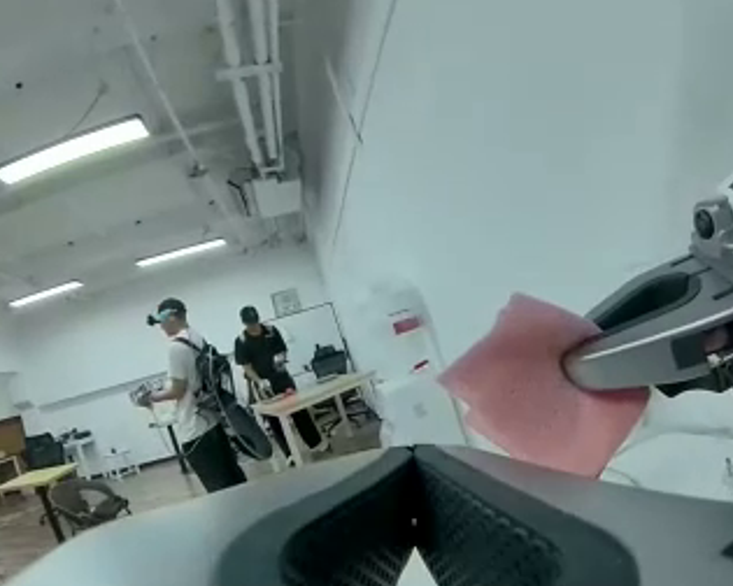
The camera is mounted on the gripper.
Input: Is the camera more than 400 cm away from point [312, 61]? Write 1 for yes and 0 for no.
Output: 0
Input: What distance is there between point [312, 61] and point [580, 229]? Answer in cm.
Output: Just about 240.9 cm.
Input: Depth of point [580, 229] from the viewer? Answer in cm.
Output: Estimated at 65.1 cm.
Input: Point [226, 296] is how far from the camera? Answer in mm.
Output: 5456 mm, roughly.
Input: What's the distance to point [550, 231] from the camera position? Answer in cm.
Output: The depth is 74.6 cm.
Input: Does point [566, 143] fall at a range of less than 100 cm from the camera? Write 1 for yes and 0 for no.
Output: 1
